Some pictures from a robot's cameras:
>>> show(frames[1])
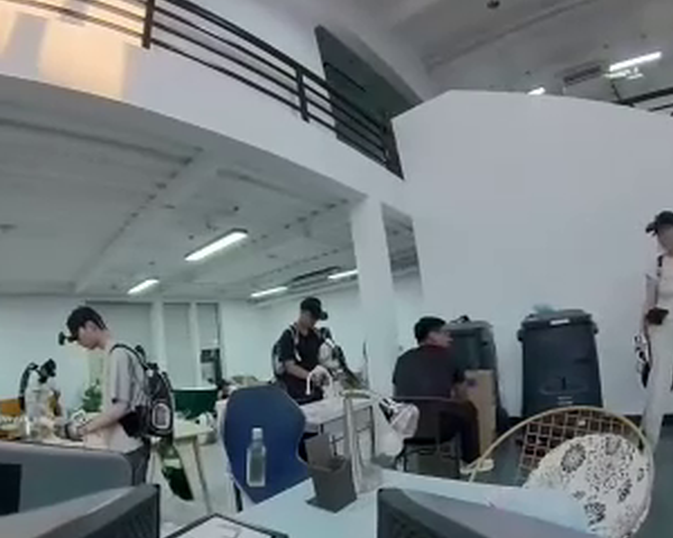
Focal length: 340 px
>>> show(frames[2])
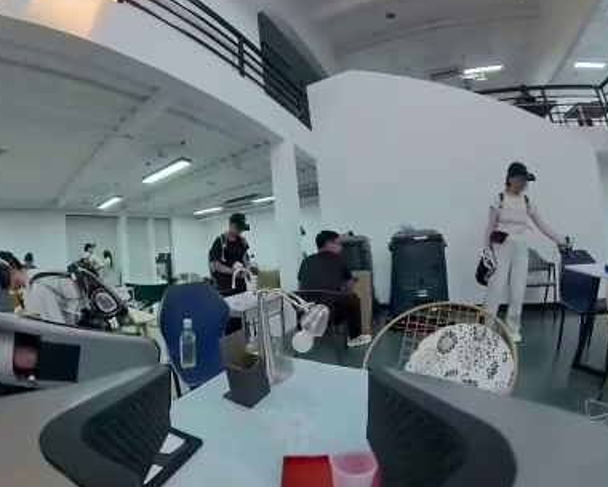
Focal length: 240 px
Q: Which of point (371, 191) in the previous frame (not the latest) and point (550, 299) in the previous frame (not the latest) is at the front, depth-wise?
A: It's point (550, 299) in the previous frame (not the latest).
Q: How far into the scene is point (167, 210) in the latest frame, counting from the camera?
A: It's roughly 485 cm from the lens.
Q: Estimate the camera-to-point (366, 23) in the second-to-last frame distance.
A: Approximately 434 cm.
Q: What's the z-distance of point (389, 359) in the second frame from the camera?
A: I'd say 185 cm.
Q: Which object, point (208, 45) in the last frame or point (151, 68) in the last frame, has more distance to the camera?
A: Probably point (208, 45) in the last frame.
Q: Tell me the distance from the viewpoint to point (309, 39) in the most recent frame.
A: Roughly 389 cm.
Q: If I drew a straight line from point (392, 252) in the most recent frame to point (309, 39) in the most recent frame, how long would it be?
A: Around 425 cm.
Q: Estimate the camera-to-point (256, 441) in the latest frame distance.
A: About 36 cm from the camera.
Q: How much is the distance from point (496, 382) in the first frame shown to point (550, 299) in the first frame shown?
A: My estimate is 84 cm.
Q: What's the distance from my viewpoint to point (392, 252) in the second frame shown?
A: I'd estimate 255 cm.
